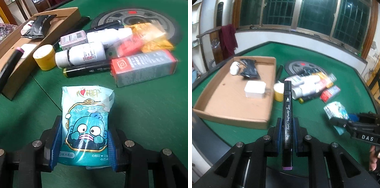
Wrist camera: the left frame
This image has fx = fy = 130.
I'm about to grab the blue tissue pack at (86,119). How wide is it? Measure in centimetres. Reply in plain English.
The breadth of the blue tissue pack at (86,119) is about 3.7 cm.

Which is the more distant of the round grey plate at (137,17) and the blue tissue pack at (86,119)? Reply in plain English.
Out of the round grey plate at (137,17) and the blue tissue pack at (86,119), the one further from the camera is the round grey plate.

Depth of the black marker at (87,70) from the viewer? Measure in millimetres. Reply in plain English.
The black marker at (87,70) is at a depth of 190 mm.

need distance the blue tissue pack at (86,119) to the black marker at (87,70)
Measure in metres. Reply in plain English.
The 3D distance between the blue tissue pack at (86,119) and the black marker at (87,70) comes to 0.106 m.

